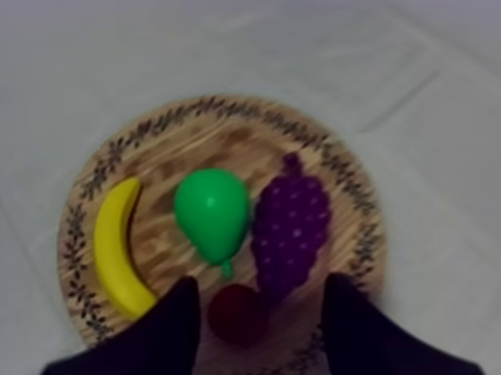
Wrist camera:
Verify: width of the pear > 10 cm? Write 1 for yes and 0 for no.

0

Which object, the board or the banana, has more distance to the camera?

The board sits farther back.

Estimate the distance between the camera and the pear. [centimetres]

31.5 cm, roughly.

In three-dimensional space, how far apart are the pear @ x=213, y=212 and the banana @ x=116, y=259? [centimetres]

Just about 9.1 cm.

